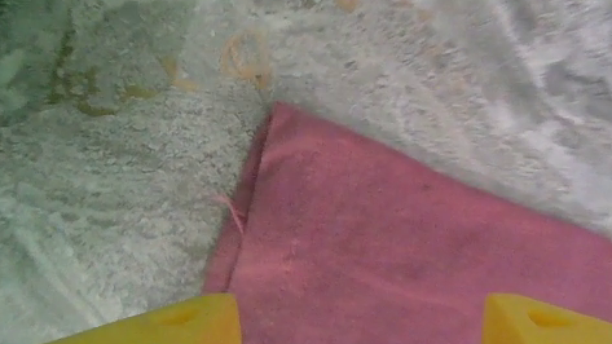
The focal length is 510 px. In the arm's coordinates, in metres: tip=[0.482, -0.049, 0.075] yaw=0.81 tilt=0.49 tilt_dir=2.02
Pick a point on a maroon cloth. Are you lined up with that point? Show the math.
Maroon cloth: pixel (362, 269)
Going straight down, the gripper lands at: (325, 254)
Error right in the image ≈ 0.010 m
Error up in the image ≈ -0.005 m
Image right, in the arm's axes = (cos(yaw), sin(yaw)) = (cos(0.81), sin(0.81)) = (0.689, 0.724)
Image up, in the arm's axes = (-sin(yaw), cos(yaw)) = (-0.724, 0.689)
Move = error right × image right + error up × image up = 0.010 × (0.689, 0.724) + (-0.005) × (-0.724, 0.689) = (0.011, 0.004) m
Target = tip + move = (0.482, -0.049) + (0.011, 0.004) = (0.493, -0.045) m
Length of the move = √(0.011² + 0.004²) = 0.012 m
Lined up (within 0.02 m)? 0.012 < 0.02, so yes
